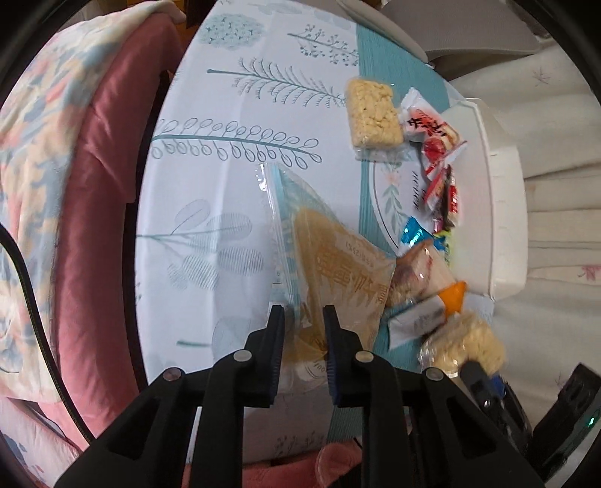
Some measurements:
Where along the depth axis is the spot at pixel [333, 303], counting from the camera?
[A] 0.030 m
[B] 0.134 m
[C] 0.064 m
B

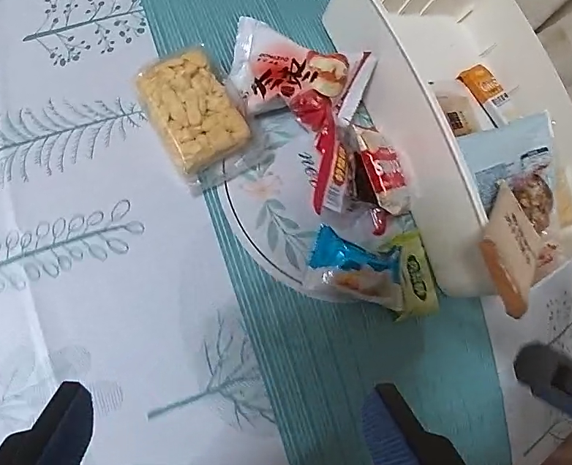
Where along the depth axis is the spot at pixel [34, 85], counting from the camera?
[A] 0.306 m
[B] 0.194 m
A

